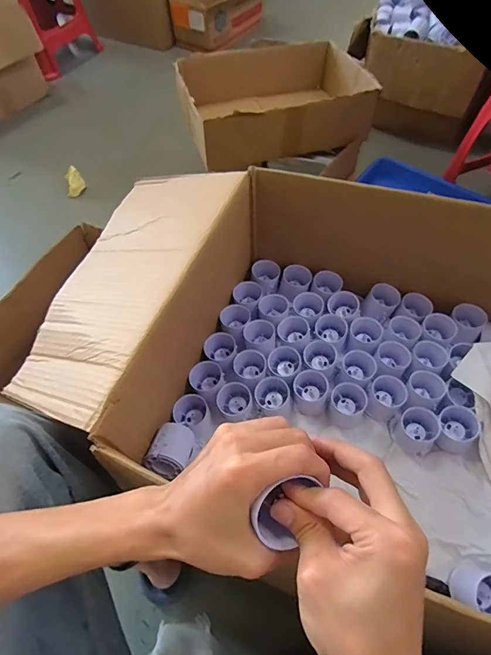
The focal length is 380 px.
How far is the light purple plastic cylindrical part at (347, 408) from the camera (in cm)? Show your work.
Opposite edges: (347, 382), (347, 428)
True span: about 7.3 cm
Span in pixels = 428 - 382 = 46 px
Distance = focal length * true span / span in pixels = 380 * 7.3 / 46 = 60.3 cm
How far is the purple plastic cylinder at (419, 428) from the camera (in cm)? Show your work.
Opposite edges: (390, 430), (440, 430)
True span: about 7.4 cm
Span in pixels = 440 - 390 = 50 px
Distance = focal length * true span / span in pixels = 380 * 7.4 / 50 = 56.2 cm
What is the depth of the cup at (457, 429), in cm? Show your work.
Opposite edges: (457, 405), (457, 454)
True span: about 7.1 cm
Span in pixels = 454 - 405 = 49 px
Distance = focal length * true span / span in pixels = 380 * 7.1 / 49 = 55.1 cm
